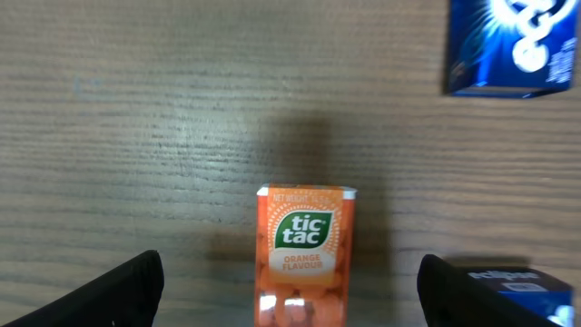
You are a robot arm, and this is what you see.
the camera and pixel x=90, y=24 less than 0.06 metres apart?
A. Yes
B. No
B. No
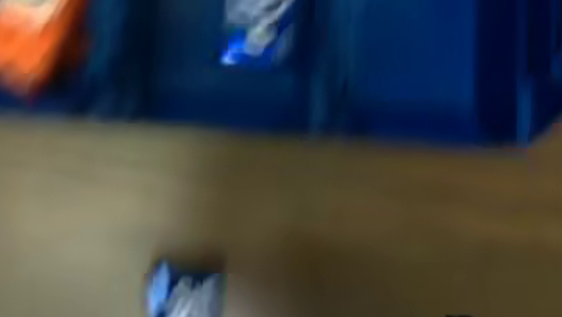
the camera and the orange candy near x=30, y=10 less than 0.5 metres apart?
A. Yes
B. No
A. Yes
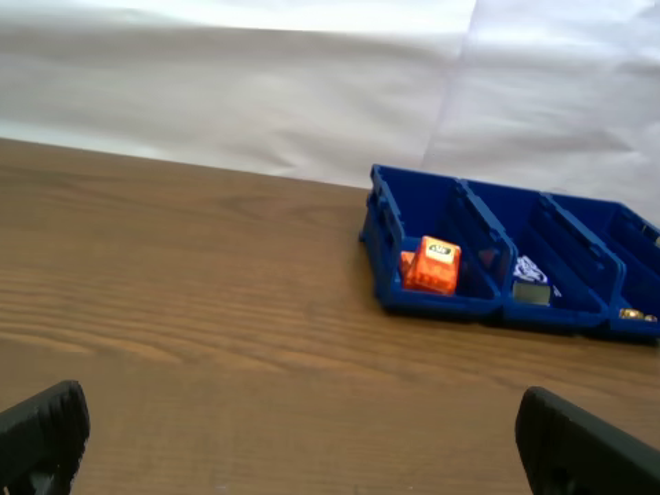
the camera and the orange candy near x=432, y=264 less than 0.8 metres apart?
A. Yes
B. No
A. Yes
